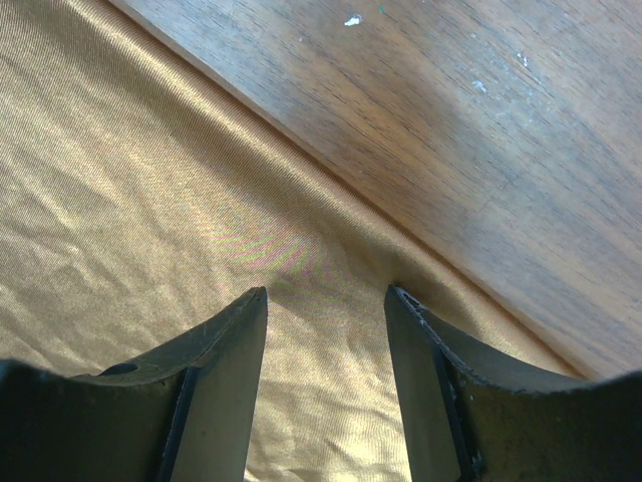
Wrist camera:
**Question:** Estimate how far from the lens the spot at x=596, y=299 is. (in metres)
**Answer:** 0.14

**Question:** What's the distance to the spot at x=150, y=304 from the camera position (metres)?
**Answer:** 0.17

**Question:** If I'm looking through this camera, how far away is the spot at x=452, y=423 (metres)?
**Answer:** 0.07

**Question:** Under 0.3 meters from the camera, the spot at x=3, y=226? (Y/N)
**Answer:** Y

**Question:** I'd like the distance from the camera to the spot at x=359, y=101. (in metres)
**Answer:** 0.12

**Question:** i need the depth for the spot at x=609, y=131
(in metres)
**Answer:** 0.12

